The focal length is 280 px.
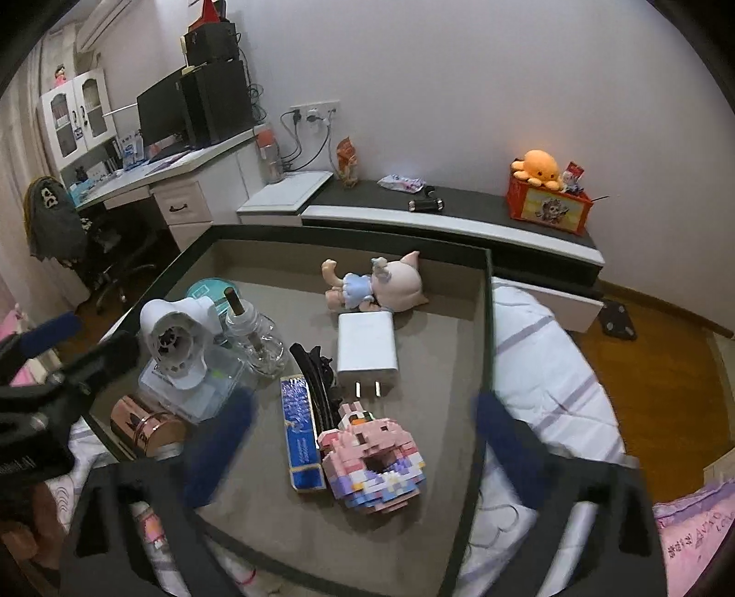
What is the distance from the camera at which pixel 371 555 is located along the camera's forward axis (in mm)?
117

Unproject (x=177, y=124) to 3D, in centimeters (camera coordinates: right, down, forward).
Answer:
(-95.3, -97.9, 97.4)

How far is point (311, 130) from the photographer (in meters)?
1.078

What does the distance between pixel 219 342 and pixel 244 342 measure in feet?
0.065

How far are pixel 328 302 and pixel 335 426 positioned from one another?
100 mm

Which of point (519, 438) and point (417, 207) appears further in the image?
point (417, 207)

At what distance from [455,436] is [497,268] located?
2.958 feet

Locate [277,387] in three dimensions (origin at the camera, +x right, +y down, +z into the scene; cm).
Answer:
(-6.2, 5.3, 19.7)

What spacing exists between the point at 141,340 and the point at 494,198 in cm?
125.3

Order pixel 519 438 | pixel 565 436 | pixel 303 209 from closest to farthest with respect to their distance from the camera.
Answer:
pixel 519 438, pixel 565 436, pixel 303 209

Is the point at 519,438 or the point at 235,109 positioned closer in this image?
the point at 519,438

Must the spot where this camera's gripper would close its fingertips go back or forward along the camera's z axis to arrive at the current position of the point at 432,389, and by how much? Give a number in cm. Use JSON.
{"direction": "forward", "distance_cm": 5.9}

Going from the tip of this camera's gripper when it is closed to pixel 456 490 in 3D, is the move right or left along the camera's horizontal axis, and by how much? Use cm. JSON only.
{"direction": "right", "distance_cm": 4.7}

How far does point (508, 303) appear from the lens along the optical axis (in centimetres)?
23.1

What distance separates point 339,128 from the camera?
1048 mm

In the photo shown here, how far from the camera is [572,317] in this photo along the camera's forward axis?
91.3cm

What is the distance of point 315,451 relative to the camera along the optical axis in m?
0.148

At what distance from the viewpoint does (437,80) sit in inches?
31.02

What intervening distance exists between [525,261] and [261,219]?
103.4cm

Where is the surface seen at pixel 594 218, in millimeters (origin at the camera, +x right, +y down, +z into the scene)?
(1097, -457, 947)

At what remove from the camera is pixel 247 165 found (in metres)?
1.044

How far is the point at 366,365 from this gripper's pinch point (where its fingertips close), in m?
0.049

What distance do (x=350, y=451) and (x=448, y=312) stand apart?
14.6cm

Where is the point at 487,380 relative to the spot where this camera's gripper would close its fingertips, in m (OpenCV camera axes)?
(0.064, -0.002, 0.007)

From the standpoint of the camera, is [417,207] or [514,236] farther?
[417,207]

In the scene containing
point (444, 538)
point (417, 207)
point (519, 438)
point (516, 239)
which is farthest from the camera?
point (417, 207)

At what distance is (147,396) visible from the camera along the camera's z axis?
15.5 centimetres
